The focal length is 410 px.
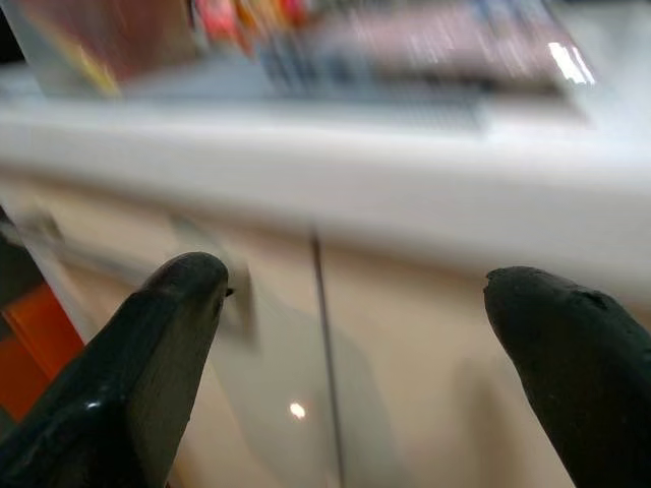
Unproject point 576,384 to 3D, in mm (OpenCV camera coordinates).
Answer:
(44, 25, 71)

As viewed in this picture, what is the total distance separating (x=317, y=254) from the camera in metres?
0.213

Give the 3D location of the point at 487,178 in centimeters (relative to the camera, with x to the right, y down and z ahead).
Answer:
(6.1, -2.3, 15.4)

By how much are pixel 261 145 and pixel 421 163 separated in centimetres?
7.2

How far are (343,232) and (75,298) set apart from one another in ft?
1.021

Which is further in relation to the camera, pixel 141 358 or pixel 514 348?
pixel 514 348

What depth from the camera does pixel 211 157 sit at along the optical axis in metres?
0.204

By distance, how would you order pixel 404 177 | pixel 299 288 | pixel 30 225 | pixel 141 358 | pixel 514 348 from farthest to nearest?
pixel 30 225
pixel 299 288
pixel 404 177
pixel 514 348
pixel 141 358

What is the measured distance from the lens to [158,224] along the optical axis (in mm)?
258

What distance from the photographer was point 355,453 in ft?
1.060

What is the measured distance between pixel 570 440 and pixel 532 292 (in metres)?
0.028

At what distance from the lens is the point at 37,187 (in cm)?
29.5

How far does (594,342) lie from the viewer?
67 mm

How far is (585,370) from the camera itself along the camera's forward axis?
0.226 feet

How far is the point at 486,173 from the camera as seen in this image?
153 mm

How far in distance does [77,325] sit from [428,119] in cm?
41.4

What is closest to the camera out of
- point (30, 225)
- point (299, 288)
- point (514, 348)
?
point (514, 348)

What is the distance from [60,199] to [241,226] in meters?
0.160

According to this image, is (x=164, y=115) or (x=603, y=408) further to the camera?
(x=164, y=115)

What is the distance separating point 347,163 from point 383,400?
166 mm

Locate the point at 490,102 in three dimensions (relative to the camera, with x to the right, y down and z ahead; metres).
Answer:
(0.059, -0.049, 0.147)

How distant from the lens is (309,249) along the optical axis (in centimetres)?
21.3
